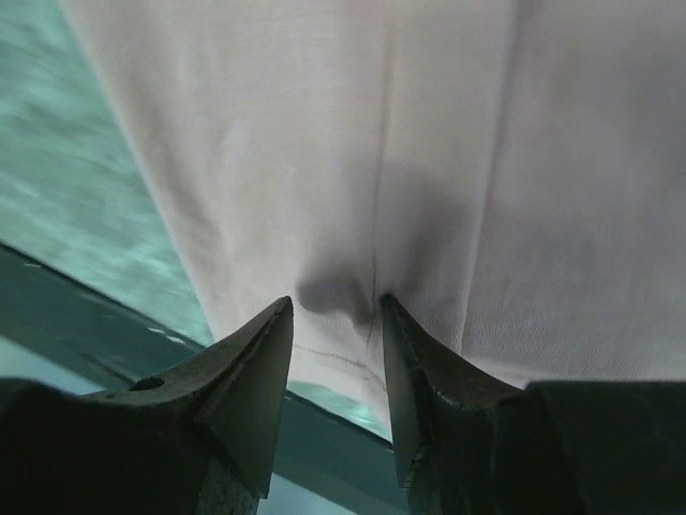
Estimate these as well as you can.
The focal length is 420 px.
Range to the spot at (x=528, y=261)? 12.3 centimeters or so.
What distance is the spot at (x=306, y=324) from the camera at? Somewhere near 17.7 centimeters.
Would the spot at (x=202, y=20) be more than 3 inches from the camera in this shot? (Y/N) Y
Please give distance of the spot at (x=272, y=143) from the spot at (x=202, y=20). It's about 3.6 centimeters.
